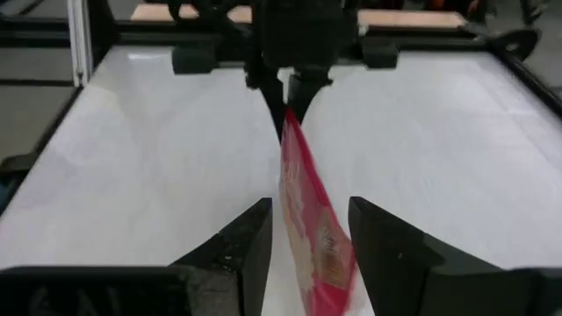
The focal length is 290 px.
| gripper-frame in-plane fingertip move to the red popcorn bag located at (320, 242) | 0.010m right, then 0.039m down. |
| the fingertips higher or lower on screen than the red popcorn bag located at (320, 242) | Higher. |
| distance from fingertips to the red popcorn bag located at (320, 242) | 0.051m. |
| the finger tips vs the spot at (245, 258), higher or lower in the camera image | Higher. |
